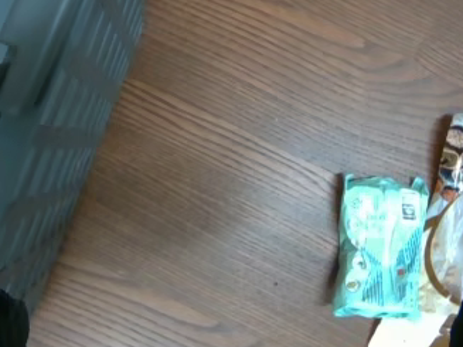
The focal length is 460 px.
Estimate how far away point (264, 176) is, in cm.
41.0
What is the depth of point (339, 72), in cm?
41.4
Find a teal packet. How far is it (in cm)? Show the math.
Position in the image: (384, 204)
Edge pixels: (375, 318), (386, 178)
Size in pixels = sqrt((386 - 375)^2 + (318 - 178)^2) = 140 px
Real size: about 11.7 cm
Depth = focal length * real size / size in pixels = 460 * 11.7 / 140 = 38.4 cm
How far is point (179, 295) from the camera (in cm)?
40.5
